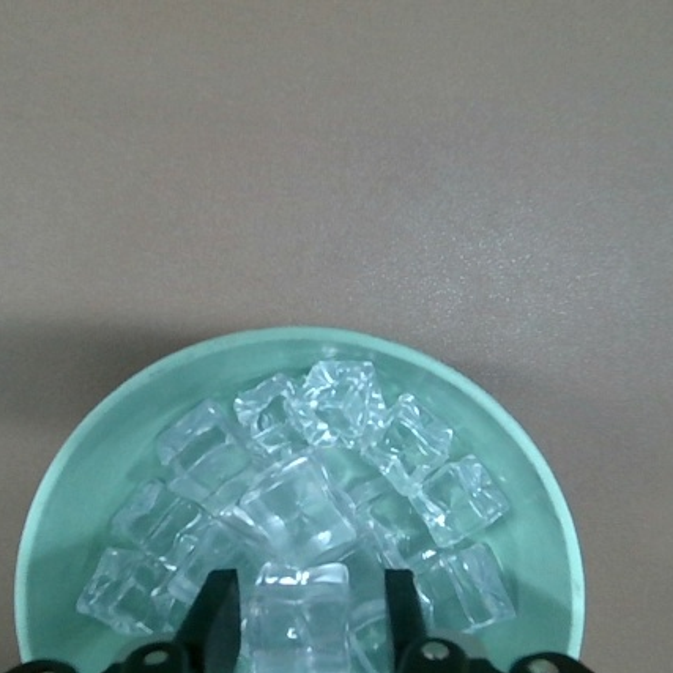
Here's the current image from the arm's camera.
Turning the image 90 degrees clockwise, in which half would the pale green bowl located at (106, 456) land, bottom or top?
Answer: Top
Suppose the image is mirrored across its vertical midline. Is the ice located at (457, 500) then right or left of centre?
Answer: Left
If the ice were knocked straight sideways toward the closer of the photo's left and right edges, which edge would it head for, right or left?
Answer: Right
